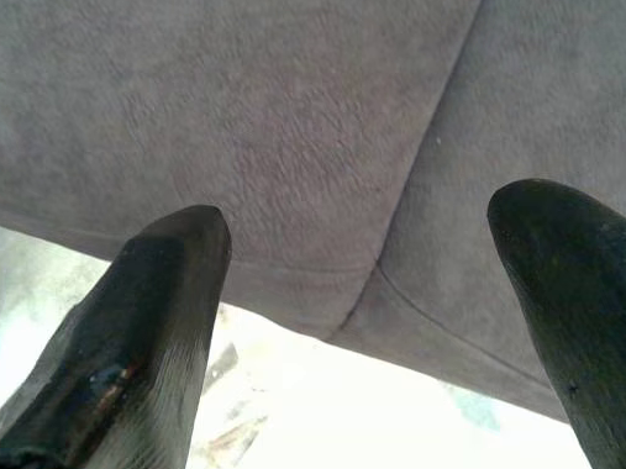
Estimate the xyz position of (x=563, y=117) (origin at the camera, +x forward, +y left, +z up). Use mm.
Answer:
(223, -112, 53)

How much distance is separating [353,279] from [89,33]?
16.7cm

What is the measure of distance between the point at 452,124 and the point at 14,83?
188 millimetres

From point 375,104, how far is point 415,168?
36 mm

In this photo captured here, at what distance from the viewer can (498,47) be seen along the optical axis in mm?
218

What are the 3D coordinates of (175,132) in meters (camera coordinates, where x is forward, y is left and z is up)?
(0.203, 0.058, 0.043)

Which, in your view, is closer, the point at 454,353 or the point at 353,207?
the point at 353,207

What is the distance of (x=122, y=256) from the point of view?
0.228ft

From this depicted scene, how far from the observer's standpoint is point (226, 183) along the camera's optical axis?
0.217 m

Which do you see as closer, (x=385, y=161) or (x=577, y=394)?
(x=577, y=394)

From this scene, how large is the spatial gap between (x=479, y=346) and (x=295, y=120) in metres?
0.165

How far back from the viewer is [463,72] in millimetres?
220

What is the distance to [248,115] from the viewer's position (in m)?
0.205

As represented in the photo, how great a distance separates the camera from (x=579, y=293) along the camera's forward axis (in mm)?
73

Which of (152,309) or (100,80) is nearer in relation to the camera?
(152,309)

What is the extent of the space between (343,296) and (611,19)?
179mm

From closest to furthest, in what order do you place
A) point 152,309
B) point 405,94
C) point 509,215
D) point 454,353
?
1. point 152,309
2. point 509,215
3. point 405,94
4. point 454,353

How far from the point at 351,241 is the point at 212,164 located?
0.078m

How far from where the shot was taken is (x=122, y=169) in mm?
210

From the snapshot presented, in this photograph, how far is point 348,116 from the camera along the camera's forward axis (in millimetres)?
215

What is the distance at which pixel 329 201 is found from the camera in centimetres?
23.0

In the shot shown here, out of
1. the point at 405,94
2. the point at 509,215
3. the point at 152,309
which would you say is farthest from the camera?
the point at 405,94

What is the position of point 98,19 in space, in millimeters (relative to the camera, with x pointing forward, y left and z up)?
(182, 84, 84)
